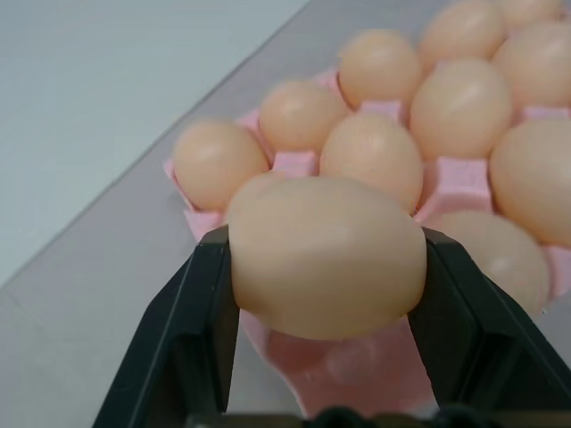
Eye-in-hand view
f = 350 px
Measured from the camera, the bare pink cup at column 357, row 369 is 100 mm away.
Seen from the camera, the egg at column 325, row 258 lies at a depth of 73 mm.
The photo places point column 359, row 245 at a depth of 74 mm.
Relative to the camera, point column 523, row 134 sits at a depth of 121 mm.
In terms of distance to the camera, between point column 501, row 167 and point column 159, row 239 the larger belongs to point column 159, row 239.
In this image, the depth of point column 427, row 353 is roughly 78 mm.
